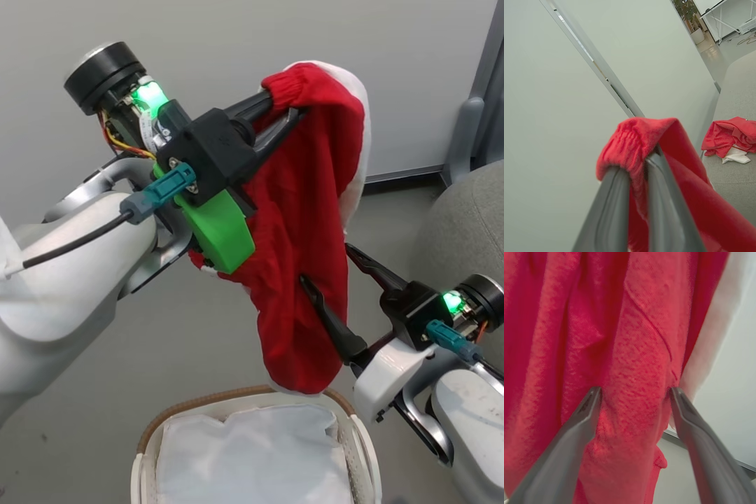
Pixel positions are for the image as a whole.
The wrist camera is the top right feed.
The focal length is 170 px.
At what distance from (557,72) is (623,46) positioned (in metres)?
0.38

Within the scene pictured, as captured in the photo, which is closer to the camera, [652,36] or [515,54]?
[515,54]

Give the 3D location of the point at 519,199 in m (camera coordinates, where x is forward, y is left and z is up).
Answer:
(0.431, 0.280, -0.186)

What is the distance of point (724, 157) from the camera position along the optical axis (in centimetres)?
51.4

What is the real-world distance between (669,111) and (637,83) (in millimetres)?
261

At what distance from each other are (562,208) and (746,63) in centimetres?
119.0

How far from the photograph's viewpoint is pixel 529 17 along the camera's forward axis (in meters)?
0.53

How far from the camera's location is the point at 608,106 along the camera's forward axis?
2.247 feet

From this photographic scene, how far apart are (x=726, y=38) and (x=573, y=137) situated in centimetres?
429.2

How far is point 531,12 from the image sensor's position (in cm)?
54.1

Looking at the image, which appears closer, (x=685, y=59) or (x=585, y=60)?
(x=585, y=60)

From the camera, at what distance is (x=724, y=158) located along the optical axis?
522mm

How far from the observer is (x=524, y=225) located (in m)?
0.43

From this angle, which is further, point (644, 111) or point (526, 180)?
point (644, 111)

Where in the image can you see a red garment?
[633,140]

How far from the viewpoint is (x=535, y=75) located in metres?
0.52

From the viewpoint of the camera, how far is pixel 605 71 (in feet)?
2.32

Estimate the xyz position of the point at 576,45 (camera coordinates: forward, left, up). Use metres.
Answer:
(0.633, 0.199, 0.305)
